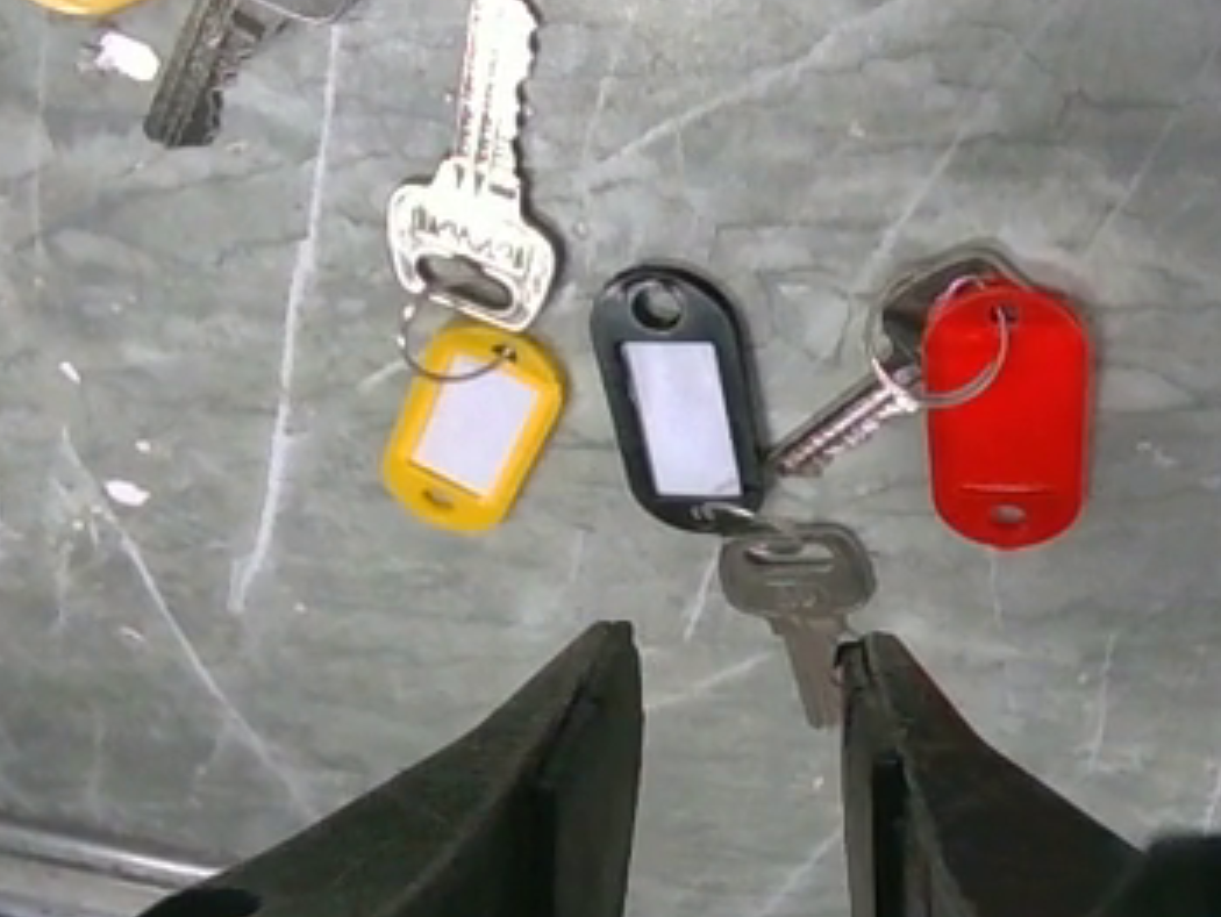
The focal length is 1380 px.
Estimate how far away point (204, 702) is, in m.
0.297
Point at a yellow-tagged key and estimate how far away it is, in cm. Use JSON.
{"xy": [469, 441], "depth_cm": 21.9}
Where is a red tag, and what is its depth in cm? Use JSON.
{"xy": [1002, 444], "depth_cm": 19.6}
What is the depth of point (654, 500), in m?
0.217
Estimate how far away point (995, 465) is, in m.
0.199
